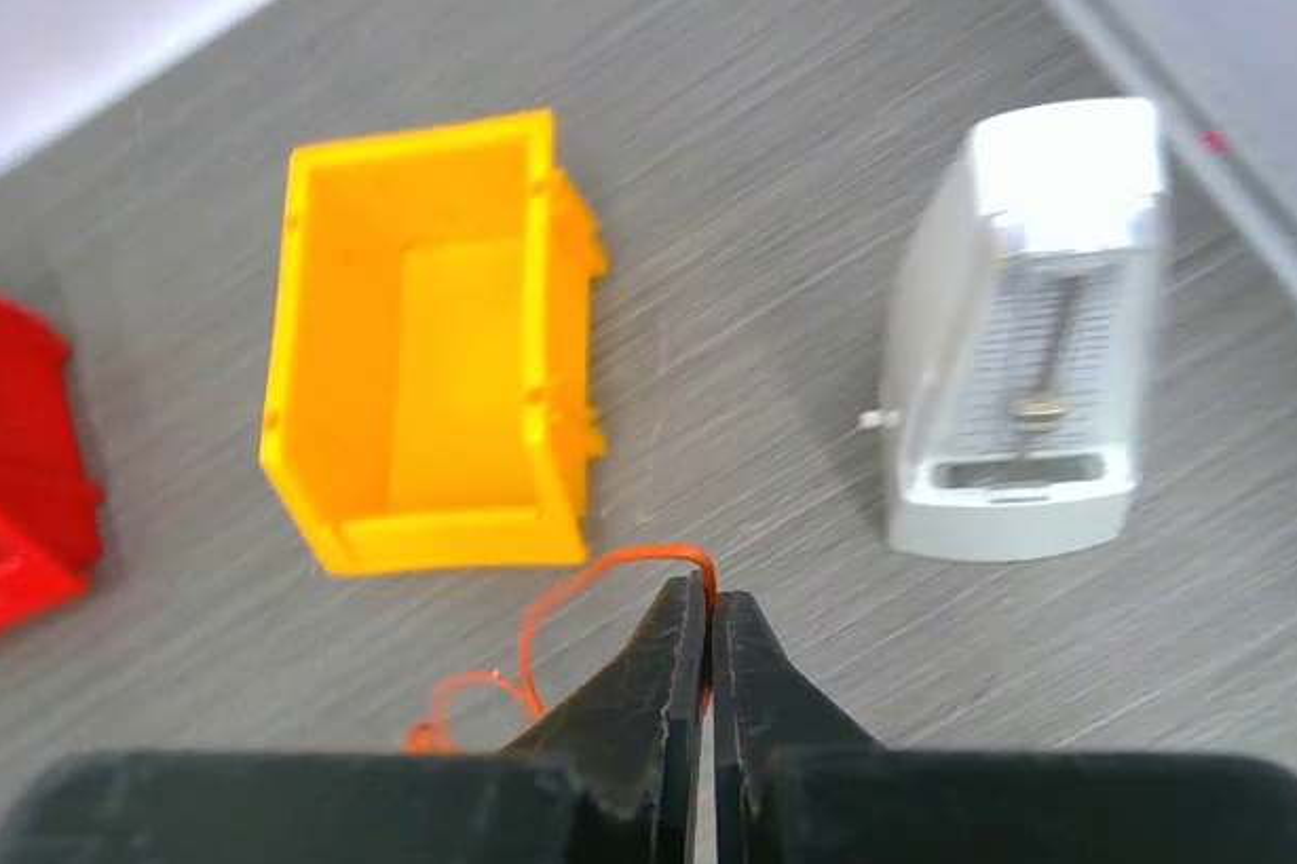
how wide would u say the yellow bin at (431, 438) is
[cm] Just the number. 12.8
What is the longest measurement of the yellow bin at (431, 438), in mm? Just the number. 183
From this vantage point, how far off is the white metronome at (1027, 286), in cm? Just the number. 21.0
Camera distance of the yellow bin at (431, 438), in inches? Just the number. 17.1
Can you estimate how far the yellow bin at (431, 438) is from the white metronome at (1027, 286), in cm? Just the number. 30.8
